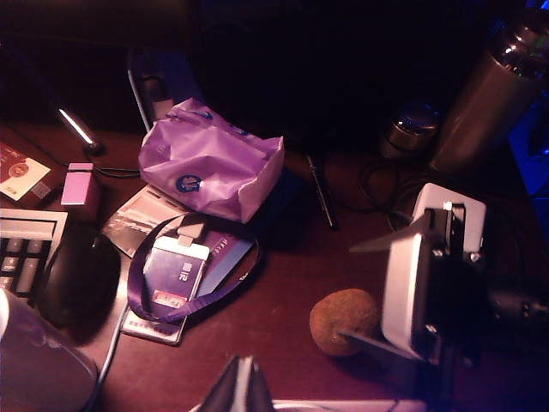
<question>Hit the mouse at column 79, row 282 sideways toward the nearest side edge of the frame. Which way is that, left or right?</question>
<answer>left</answer>
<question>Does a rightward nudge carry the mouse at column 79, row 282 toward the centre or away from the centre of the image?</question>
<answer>toward the centre</answer>
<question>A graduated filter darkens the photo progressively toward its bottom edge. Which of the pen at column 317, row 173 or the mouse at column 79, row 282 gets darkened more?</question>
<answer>the mouse</answer>
